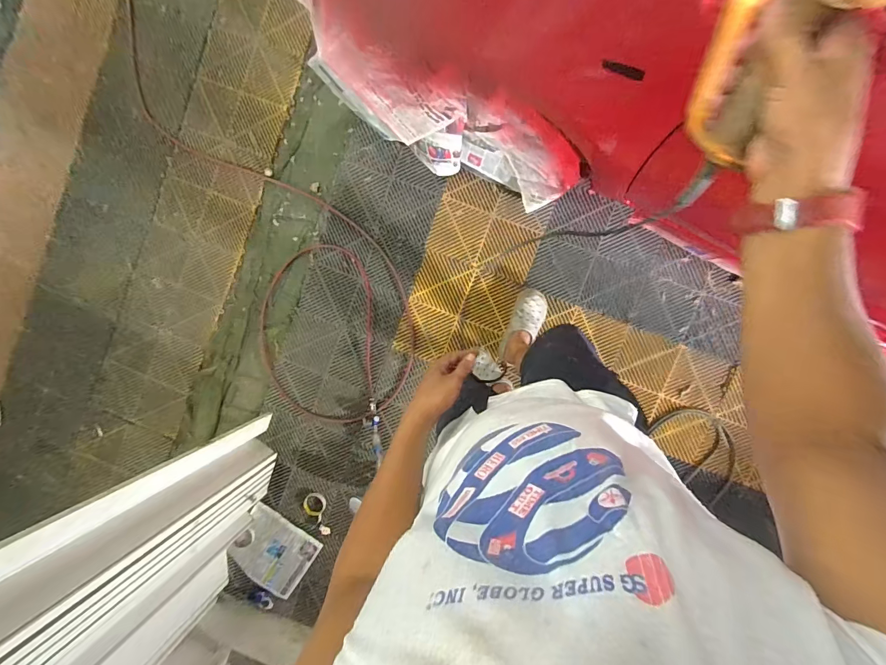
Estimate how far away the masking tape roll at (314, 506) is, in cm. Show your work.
Endpoints: (320, 493), (309, 516)
Real size ≈ 10.1 cm
Apparent size = √((320 - 309)² + (516 - 493)²) = 25 px
Focal length ≈ 400 px
Distance from the camera = focal length × real size / apparent size = 400 × 10.1 / 25 = 161.6 cm
